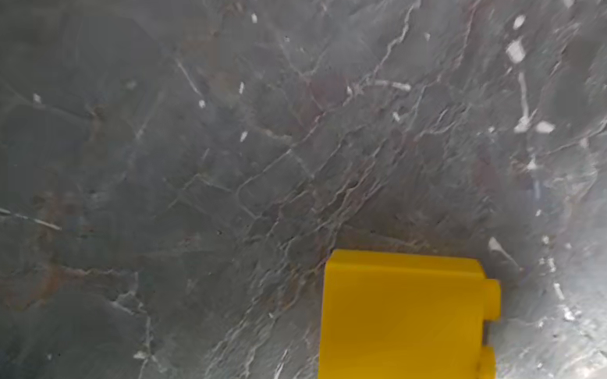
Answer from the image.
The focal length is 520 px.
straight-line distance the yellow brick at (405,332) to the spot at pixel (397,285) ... 1.0 cm
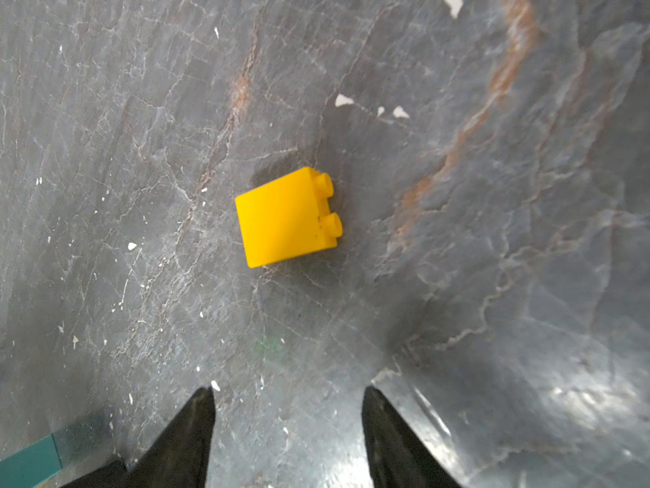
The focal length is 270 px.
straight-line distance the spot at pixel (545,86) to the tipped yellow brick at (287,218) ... 9.4 cm
